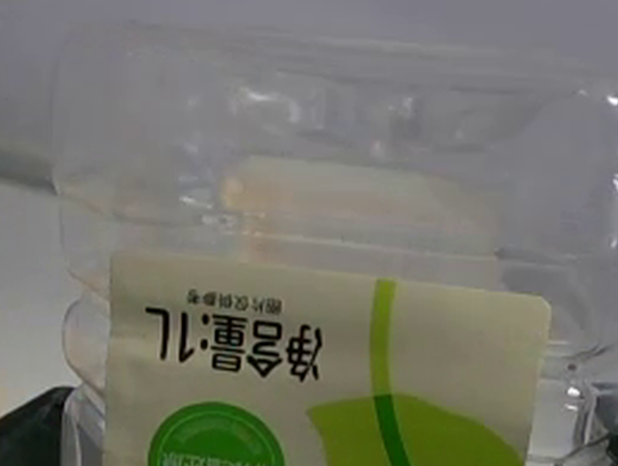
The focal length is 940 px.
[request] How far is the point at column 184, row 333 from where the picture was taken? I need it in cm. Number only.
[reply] 11.6
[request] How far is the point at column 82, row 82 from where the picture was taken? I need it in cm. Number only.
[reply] 57.3
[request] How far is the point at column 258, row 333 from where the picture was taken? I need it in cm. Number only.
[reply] 11.6
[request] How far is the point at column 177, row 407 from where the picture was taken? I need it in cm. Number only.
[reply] 11.7
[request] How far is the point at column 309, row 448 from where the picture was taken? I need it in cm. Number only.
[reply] 11.8
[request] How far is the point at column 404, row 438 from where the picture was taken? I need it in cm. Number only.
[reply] 11.7
